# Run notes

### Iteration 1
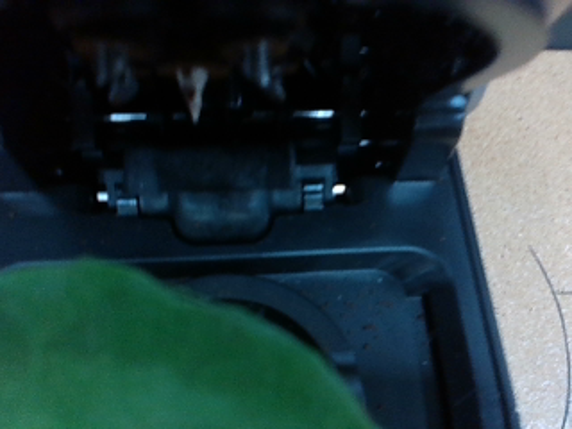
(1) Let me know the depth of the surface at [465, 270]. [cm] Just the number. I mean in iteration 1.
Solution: 12.4

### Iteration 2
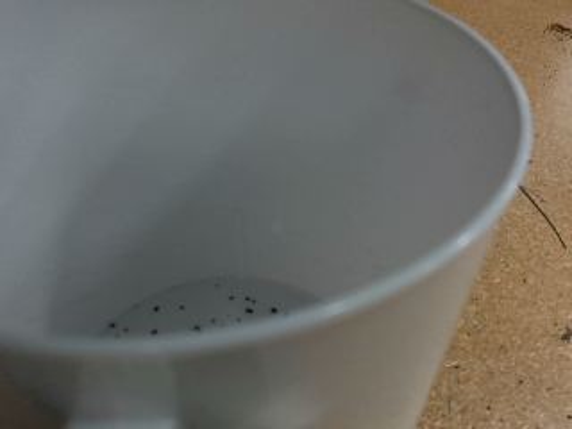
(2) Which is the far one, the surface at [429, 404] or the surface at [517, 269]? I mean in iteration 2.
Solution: surface at [517, 269]
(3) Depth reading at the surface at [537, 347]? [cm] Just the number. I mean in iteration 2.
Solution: 20.4
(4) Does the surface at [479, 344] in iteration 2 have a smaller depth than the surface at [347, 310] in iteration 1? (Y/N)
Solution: N
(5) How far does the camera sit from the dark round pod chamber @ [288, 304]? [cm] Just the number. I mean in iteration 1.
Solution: 12.0
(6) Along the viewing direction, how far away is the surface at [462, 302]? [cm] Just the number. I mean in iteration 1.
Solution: 12.1
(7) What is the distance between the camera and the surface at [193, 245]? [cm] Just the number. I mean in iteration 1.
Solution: 12.4
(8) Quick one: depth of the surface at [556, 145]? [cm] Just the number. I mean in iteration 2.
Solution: 31.7
